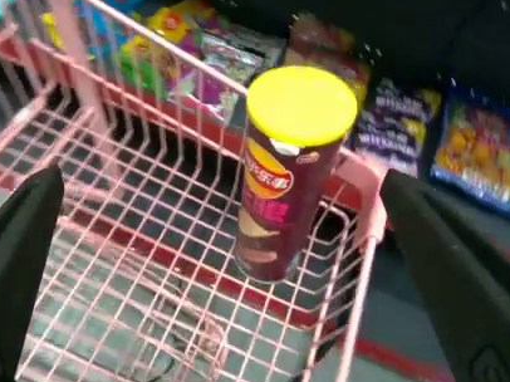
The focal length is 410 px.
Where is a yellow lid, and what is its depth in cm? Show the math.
Location: (302, 101)
Endpoints: (248, 102), (356, 110)
Span in pixels = √((356 - 248)² + (110 - 102)²) = 108 px
Physical span ≈ 6.7 cm
Distance = focal length × physical span / span in pixels = 410 × 6.7 / 108 = 25.4 cm
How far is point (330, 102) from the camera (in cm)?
26.1
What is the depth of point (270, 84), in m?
0.271
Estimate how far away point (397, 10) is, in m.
0.665
